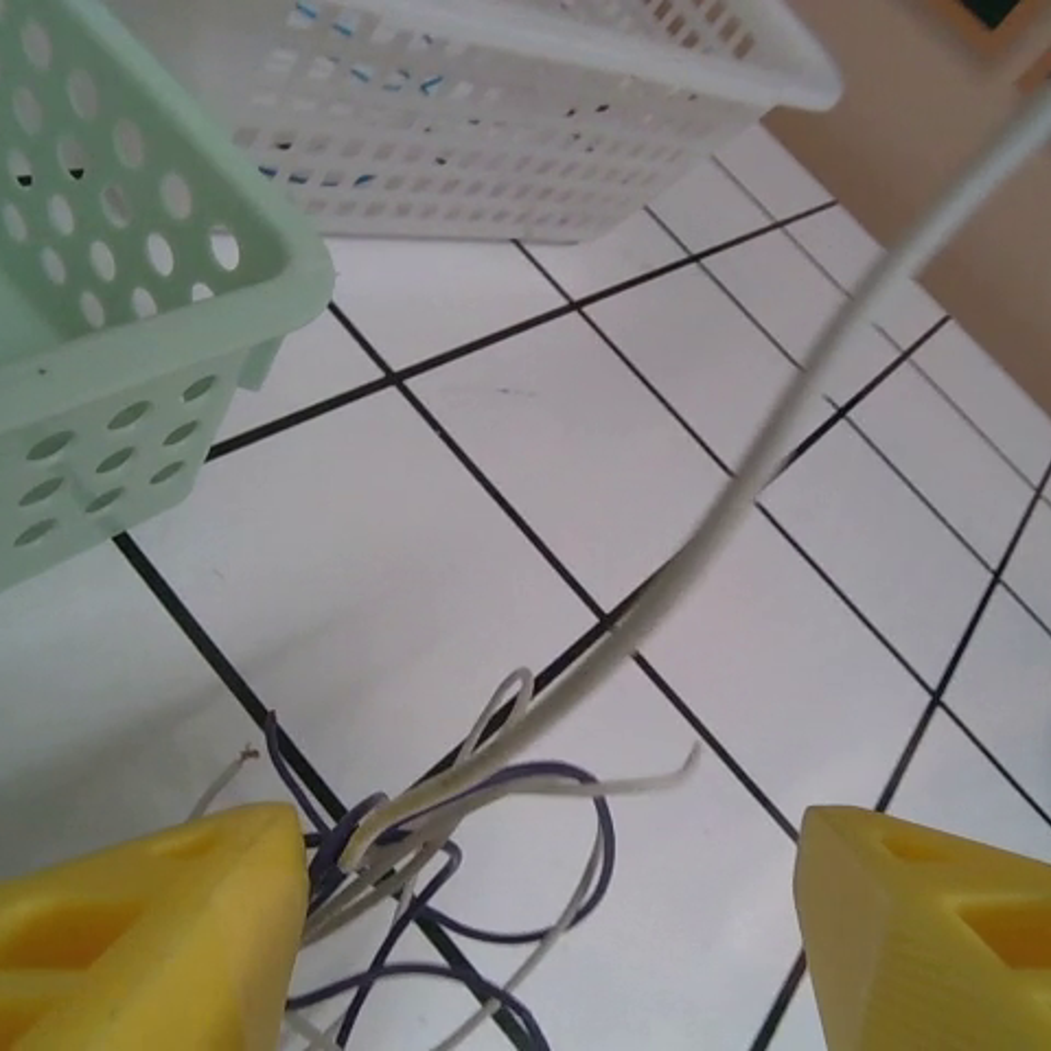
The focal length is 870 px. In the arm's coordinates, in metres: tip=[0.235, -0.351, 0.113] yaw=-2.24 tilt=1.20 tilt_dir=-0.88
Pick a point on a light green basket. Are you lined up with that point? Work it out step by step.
Light green basket: pixel (73, 263)
Going straight down, the gripper lands at: (287, 1010)
Offset right in the picture ≈ -0.086 m
Offset up in the picture ≈ 0.138 m
Picture right, in the arm's axes = (cos(yaw), sin(yaw)) = (cos(-2.24), sin(-2.24)) = (-0.620, -0.784)
Picture up, in the arm's axes = (-sin(yaw), cos(yaw)) = (0.784, -0.620)
Move = offset right × picture right + offset up × picture up = -0.086 × (-0.620, -0.784) + 0.138 × (0.784, -0.620) = (0.162, -0.018) m
Target = tip + move = (0.235, -0.351) + (0.162, -0.018) = (0.397, -0.369) m
Length of the move = √(0.162² + (-0.018)²) = 0.163 m
Lined up (within 0.02 m)? 0.163 ≥ 0.02, so no
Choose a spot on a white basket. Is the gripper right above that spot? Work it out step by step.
White basket: pixel (414, 119)
Going straight down, the gripper lands at: (287, 1010)
Offset right in the picture ≈ -0.024 m (measured in the arm's xy plane; from this camera angle, the point appears right of the landing spot)
Offset up in the picture ≈ 0.204 m
Picture right, in the arm's axes = (cos(yaw), sin(yaw)) = (cos(-2.24), sin(-2.24)) = (-0.620, -0.784)
Picture up, in the arm's axes = (-sin(yaw), cos(yaw)) = (0.784, -0.620)
Move = offset right × picture right + offset up × picture up = -0.024 × (-0.620, -0.784) + 0.204 × (0.784, -0.620) = (0.175, -0.108) m
Target = tip + move = (0.235, -0.351) + (0.175, -0.108) = (0.410, -0.459) m
Length of the move = √(0.175² + (-0.108)²) = 0.206 m
Lined up (within 0.02 m)? 0.206 ≥ 0.02, so no
